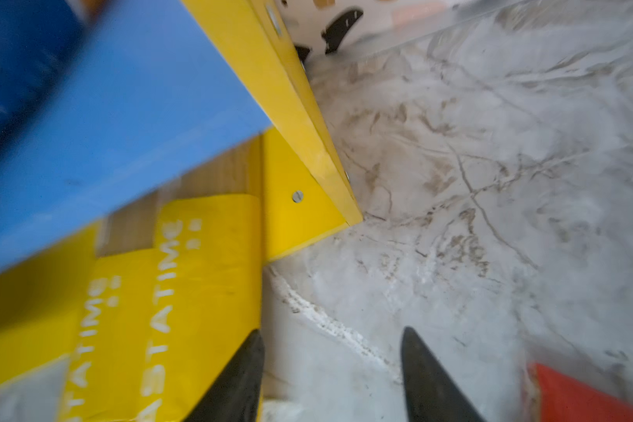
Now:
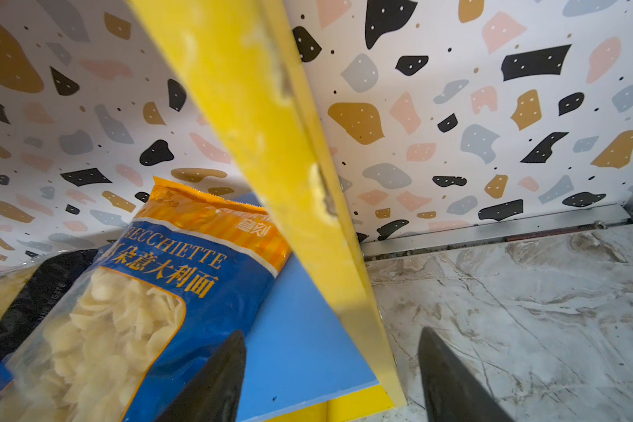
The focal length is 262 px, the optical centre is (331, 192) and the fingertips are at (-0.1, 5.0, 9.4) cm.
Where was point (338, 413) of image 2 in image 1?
[277, 234]
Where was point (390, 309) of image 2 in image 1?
[341, 124]
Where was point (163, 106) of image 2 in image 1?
out of view
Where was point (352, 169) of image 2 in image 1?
out of view
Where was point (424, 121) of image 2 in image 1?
out of view
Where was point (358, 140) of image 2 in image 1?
out of view
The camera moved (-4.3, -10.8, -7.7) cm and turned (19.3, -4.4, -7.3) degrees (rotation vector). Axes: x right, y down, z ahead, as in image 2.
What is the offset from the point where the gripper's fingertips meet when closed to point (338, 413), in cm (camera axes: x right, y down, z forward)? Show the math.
Same point in image 1: (277, 234)
Lens distortion: small, but non-square pixels can throw off triangulation
Estimated depth ≈ 26.1 cm
Right of the camera ≈ 0.7 cm
Down from the camera ≈ 20.6 cm
Offset = (right, down, depth) - fingertips = (0.7, 20.6, 26.1) - (-0.1, 5.0, 9.4) = (0.8, 15.6, 16.7) cm
Between the fingers? no
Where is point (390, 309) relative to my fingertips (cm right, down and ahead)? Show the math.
Same point in image 1: (341, 124)
Lens distortion: small, but non-square pixels can throw off triangulation
Estimated depth ≈ 32.1 cm
Right of the camera ≈ 7.3 cm
Down from the camera ≈ 13.4 cm
Offset = (right, down, depth) - fingertips = (7.3, 13.4, 32.1) - (-0.1, 5.0, 9.4) = (7.4, 8.4, 22.7) cm
Between the fingers? no
